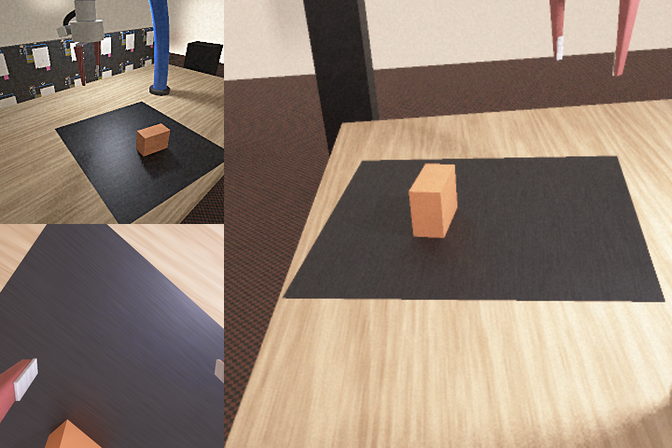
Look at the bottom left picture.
Prompt: In the actual world, pixel (x=218, y=320) is how far from pixel (x=12, y=308)? (in centimeters)
Response: About 24.0 cm.

Prompt: In the actual world, pixel (x=47, y=243) is how far from pixel (x=222, y=276)? (in centimeters)
Response: About 19.5 cm.

Prompt: In the actual world, pixel (x=154, y=380) is how far from pixel (x=148, y=252)? (in centimeters)
Response: About 15.4 cm.

Prompt: Give me the depth of pixel (x=148, y=252). (in centimeters)
Response: About 26.4 cm.

Prompt: Depth to pixel (x=222, y=276), please. (in centimeters)
Response: About 27.2 cm.

Prompt: What's farther from the viewpoint: pixel (x=47, y=243) or pixel (x=154, y=380)?
Response: Pixel (x=154, y=380).

Prompt: How far is pixel (x=41, y=422) from where the picture was taken? (in centimeters)
Response: About 32.8 cm.

Prompt: please estimate depth for pixel (x=12, y=308)
(in centimeters)
Response: About 28.1 cm.

